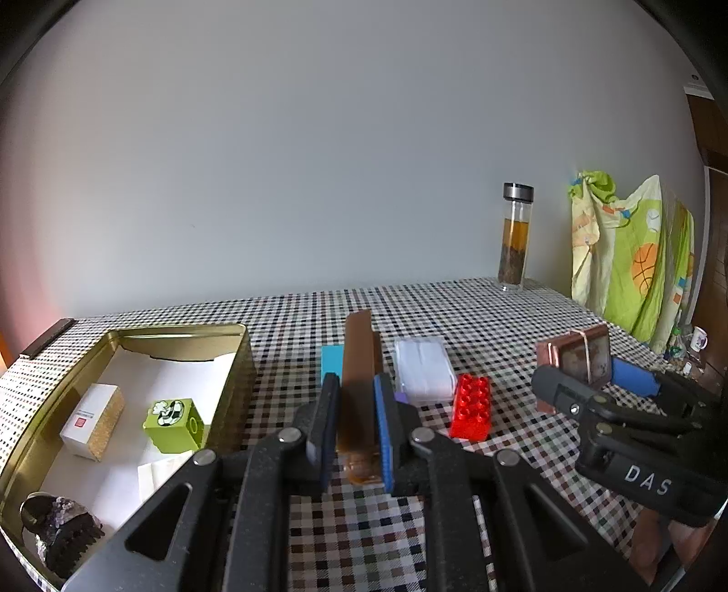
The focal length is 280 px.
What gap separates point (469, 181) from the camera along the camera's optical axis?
46.5 centimetres

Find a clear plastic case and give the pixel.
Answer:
(423,369)

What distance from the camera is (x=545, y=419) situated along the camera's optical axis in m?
0.20

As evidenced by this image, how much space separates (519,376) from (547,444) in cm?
9.7

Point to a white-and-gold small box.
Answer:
[93,421]

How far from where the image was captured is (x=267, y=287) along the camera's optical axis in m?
0.48

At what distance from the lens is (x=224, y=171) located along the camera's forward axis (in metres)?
0.38

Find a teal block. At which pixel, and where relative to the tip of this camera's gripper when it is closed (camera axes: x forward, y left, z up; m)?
(331,360), offset (0.114, 0.022, -0.009)

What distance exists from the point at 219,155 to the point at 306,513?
0.49m

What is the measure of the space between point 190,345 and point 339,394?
0.750 feet

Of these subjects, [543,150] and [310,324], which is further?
[543,150]

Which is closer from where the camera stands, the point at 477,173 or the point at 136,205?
the point at 136,205

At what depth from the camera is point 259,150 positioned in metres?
0.38

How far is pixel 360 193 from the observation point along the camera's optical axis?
1.448 feet

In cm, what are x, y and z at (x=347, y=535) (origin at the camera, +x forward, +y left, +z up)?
(12.5, 0.5, -13.2)

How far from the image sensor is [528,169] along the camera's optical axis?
1.552 feet

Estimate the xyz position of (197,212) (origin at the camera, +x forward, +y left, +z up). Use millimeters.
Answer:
(397, 270, 167)

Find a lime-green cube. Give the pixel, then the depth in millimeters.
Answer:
(175, 425), 153 millimeters

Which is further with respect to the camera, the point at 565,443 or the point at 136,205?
the point at 136,205

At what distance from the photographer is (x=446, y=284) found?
0.52m

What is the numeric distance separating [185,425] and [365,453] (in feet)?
0.45

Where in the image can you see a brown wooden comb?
(360, 378)

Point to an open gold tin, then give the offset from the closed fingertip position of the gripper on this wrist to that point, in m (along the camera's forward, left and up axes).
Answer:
[237,360], offset (0.080, 0.097, -0.005)
